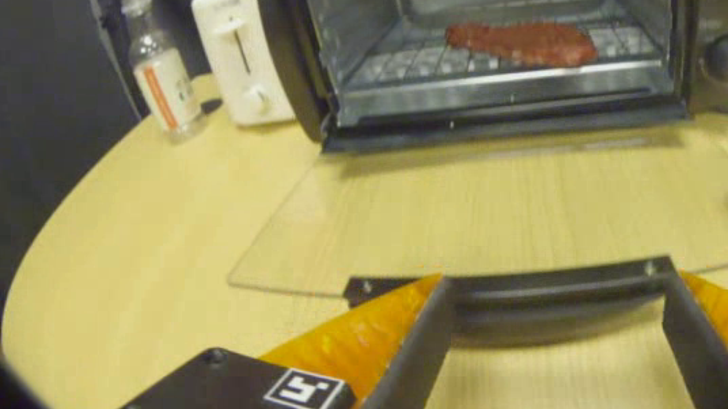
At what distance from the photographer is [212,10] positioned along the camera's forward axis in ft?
1.205

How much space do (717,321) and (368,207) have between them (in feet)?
0.770

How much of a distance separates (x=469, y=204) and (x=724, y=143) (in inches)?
7.40

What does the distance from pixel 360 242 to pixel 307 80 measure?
0.439 feet

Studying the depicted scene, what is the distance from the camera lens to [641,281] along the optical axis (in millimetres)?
133

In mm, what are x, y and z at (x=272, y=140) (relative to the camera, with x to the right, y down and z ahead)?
(-94, -65, 426)

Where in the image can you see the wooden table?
(133,254)

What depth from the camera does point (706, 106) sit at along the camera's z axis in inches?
8.75

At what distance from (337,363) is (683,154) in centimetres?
26.6

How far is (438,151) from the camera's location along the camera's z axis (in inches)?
12.90

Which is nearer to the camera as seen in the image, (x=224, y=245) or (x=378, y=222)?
(x=378, y=222)

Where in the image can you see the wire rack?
(419,64)

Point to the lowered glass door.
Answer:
(500, 214)

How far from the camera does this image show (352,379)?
0.340 ft

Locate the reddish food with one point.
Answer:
(522, 42)

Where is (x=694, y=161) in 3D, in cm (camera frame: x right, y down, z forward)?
(21.2, -2.5, 22.4)

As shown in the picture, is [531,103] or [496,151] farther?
[496,151]

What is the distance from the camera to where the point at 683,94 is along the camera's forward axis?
227 mm

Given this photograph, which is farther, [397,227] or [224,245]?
[224,245]

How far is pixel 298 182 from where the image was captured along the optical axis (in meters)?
0.352

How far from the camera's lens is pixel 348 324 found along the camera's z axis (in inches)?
5.20

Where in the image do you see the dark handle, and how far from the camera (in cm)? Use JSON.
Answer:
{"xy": [527, 286], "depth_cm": 15.3}
